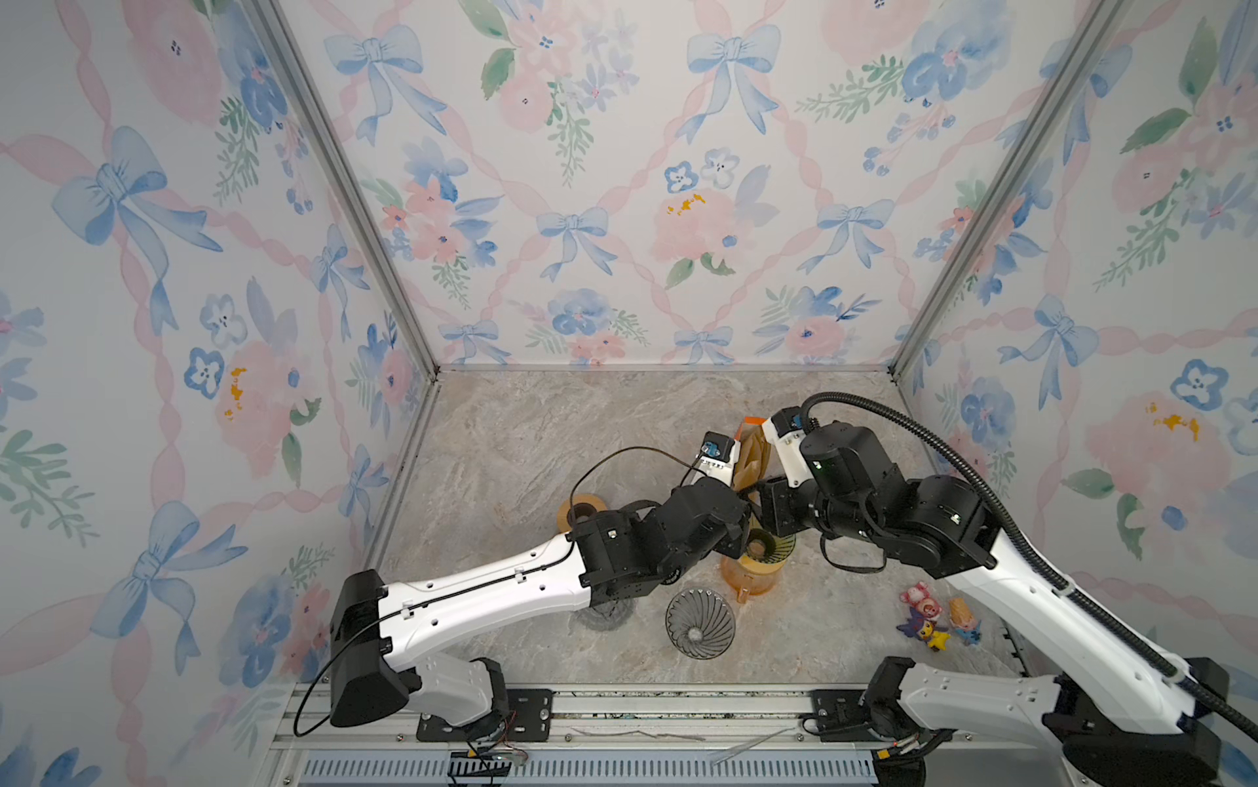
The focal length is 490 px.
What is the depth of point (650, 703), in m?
0.77
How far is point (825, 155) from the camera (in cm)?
90.2
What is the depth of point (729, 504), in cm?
49.2
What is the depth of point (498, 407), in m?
1.17
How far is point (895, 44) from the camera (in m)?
0.78
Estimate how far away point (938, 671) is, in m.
0.63
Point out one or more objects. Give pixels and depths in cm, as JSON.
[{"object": "aluminium front rail", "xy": [583, 736], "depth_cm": 74.3}, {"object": "colourful toy figure", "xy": [921, 624], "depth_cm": 82.1}, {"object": "clear glass dripper", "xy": [702, 625], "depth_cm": 82.3}]
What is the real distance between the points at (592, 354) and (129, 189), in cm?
86.1
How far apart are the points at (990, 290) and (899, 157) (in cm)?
32.3
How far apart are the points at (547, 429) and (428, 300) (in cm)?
40.7
